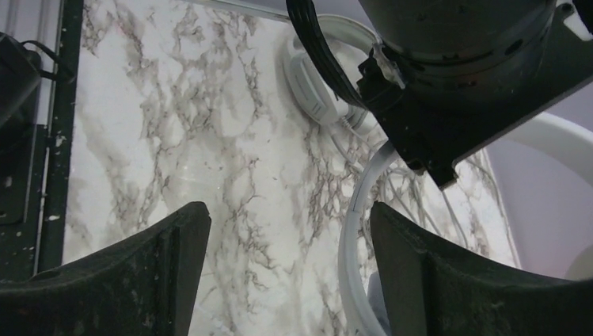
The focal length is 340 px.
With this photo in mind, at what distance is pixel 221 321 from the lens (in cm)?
39.5

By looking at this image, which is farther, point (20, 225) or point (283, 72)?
point (283, 72)

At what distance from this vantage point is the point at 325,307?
45.1 cm

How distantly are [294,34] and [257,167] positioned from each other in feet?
0.821

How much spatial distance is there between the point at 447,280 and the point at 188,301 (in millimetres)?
92

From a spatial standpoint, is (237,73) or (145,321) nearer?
(145,321)

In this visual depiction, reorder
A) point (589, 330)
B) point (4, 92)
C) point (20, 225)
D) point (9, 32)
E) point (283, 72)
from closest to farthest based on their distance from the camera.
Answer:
1. point (589, 330)
2. point (4, 92)
3. point (20, 225)
4. point (9, 32)
5. point (283, 72)

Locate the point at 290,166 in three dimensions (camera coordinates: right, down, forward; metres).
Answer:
(-0.008, -0.002, 0.496)

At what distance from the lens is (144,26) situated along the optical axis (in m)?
0.470

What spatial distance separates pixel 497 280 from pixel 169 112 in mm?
443

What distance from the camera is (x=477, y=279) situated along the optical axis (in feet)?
0.212

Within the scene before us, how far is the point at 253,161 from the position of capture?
0.474 metres

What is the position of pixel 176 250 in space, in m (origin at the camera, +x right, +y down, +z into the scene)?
(-0.039, 0.027, 0.112)

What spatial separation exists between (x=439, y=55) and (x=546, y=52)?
2.73 inches

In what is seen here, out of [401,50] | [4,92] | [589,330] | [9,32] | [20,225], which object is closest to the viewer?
[589,330]

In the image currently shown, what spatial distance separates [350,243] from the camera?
189 mm

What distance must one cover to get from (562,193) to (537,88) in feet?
1.889

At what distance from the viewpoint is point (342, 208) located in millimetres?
510

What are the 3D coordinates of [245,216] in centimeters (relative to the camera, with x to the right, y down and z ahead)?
(-6.5, 6.3, 44.6)

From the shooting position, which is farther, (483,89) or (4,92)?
(4,92)

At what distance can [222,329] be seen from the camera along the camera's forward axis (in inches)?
15.47

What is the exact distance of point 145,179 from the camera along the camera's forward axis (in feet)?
1.342

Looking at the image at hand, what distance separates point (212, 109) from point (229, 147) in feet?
0.192
